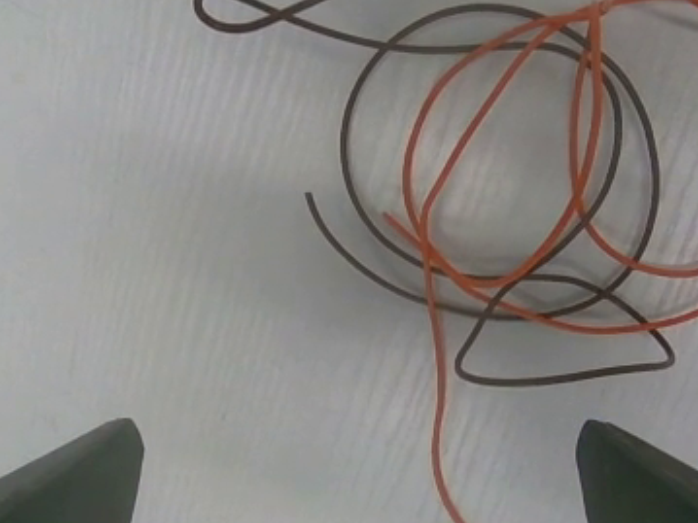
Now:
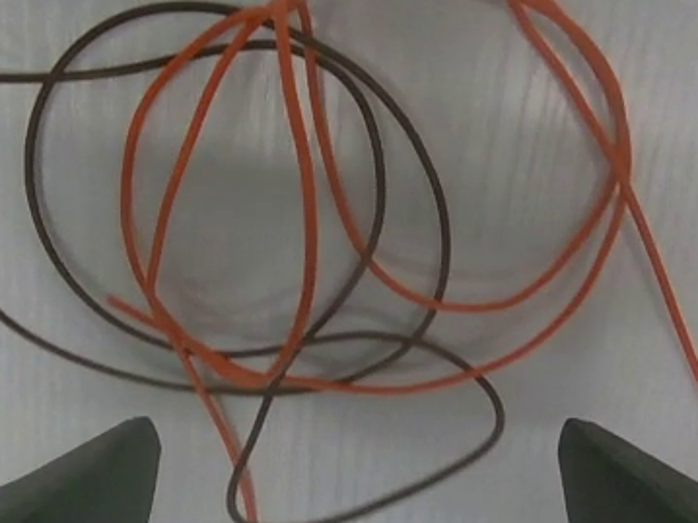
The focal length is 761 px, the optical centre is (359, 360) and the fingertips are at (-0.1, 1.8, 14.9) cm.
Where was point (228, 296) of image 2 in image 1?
[470, 234]
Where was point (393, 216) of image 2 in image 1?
[615, 193]
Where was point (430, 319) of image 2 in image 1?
[625, 276]
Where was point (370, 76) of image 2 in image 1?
[631, 81]
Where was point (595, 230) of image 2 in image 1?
out of view
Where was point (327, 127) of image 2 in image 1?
[584, 117]
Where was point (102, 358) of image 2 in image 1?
[364, 261]
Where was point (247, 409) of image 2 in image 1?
[462, 325]
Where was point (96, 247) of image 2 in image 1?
[381, 177]
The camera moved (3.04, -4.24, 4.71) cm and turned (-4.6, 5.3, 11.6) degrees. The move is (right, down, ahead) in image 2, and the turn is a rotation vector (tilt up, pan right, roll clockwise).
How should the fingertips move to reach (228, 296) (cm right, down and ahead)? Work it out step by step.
In image 1: (470, 234)
Lens distortion: small
Corrected for the turn = (470, 234) rotated by (4.6, -5.3, -11.6) degrees = (367, 159)
Disparity in x = 367 − 228 = 139 px
Pixels from centre = 367 − 359 = 8 px
Depth = (focal length × move right − pixels from centre × move ahead) / disparity = (761 × 3.04 − 8 × 4.71) / 139 = (2313.44 − 37.68) / 139 = 2275.76 / 139 = 16.4 cm
Right of the camera = (x − centre x) × depth / focal length = (228 − 359) × 16.4 / 761 = -2.8 cm
Down from the camera = (y − centre y) × depth / focal length = (296 − 360) × 16.4 / 761 = -1.4 cm
Offset = (right, down, depth) − fingertips = (-2.8, -1.4, 16.4) − (-0.1, 1.8, 14.9) = (-2.7, -3.2, 1.5) cm
If I closed now, would that point be between the fingertips? no
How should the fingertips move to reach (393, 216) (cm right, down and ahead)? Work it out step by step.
In image 1: (615, 193)
Lens distortion: small
Corrected for the turn = (615, 193) rotated by (4.6, -5.3, -11.6) degrees = (500, 92)
Disparity in y = 92 − 216 = -124 px
Pixels from centre = 92 − 360 = -268 px
Depth = (focal length × move down − pixels from centre × move ahead) / disparity = (761 × (-4.24) − (-268) × 4.71) / (-124) = (-3226.64 − (-1262.28)) / (-124) = -1964.36 / (-124) = 15.8 cm
Right of the camera = (x − centre x) × depth / focal length = (393 − 359) × 15.8 / 761 = 0.7 cm
Down from the camera = (y − centre y) × depth / focal length = (216 − 360) × 15.8 / 761 = -3.0 cm
Offset = (right, down, depth) − fingertips = (0.7, -3.0, 15.8) − (-0.1, 1.8, 14.9) = (0.8, -4.8, 0.9) cm
If I closed now, would that point be between the fingertips? no
